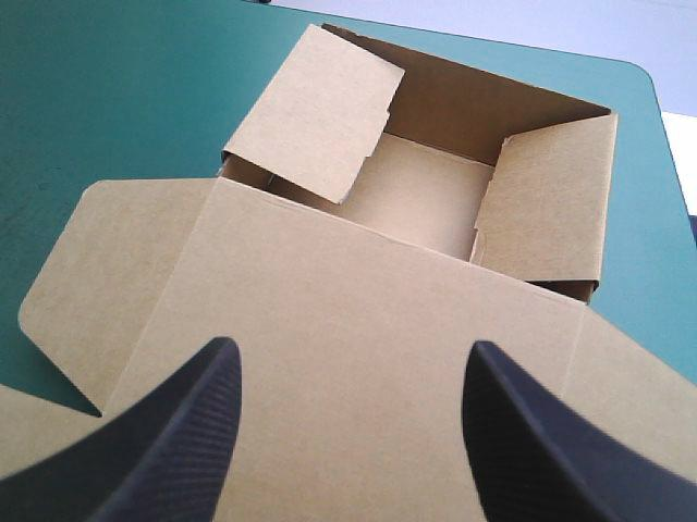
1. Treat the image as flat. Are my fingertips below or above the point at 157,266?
below
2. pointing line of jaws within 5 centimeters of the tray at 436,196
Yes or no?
no
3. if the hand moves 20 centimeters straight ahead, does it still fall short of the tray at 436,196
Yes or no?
yes
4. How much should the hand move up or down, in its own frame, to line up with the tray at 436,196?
6.8 centimeters down
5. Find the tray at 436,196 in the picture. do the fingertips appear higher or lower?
lower
